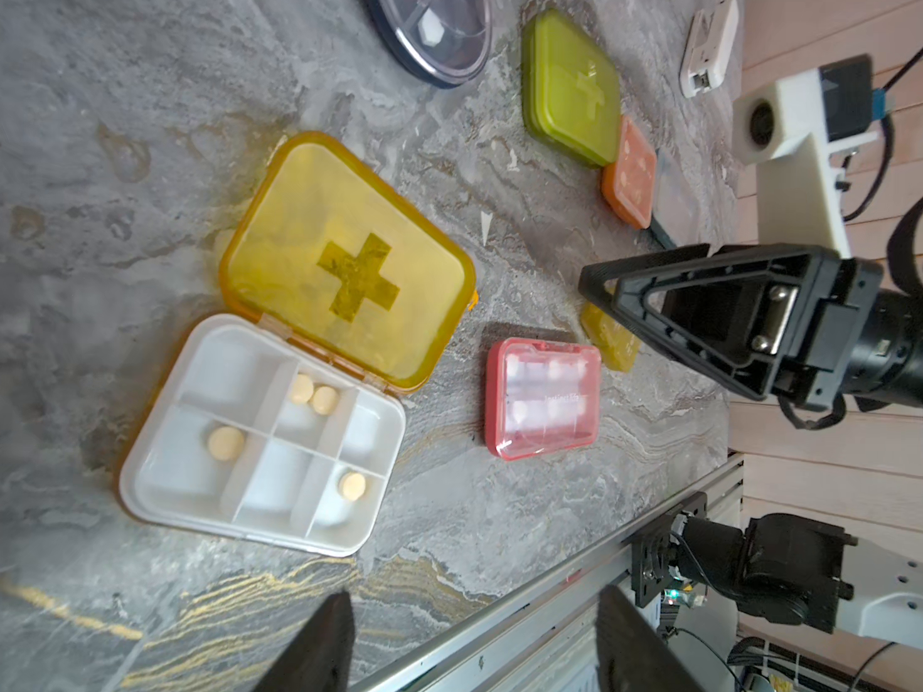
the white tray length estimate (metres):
0.091
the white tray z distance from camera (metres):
0.150
